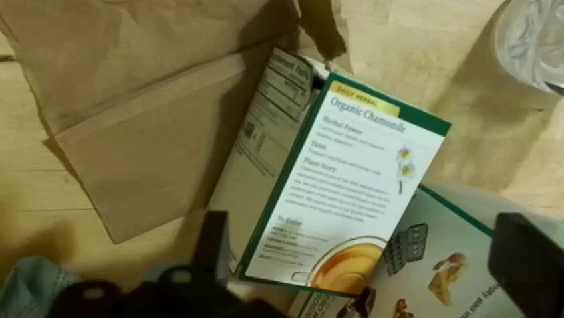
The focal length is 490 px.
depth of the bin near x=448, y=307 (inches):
9.2
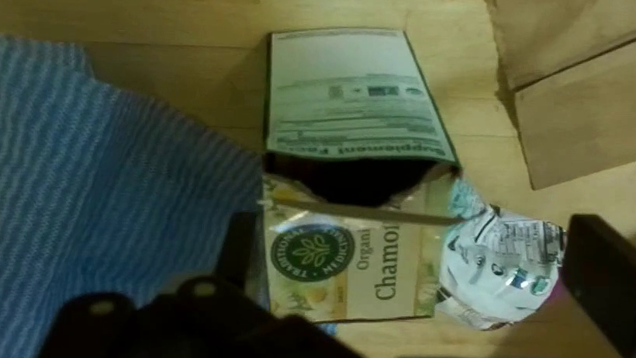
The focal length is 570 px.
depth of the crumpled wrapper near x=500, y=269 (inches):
12.3
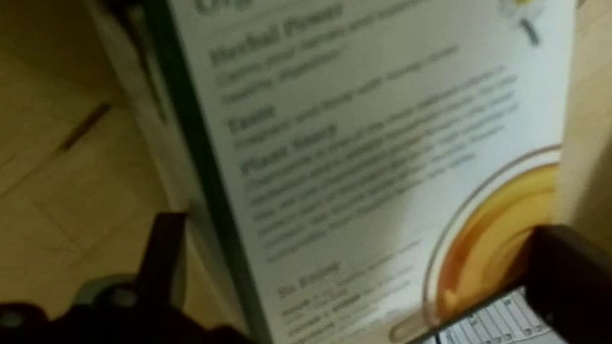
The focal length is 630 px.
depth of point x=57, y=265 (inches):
7.0
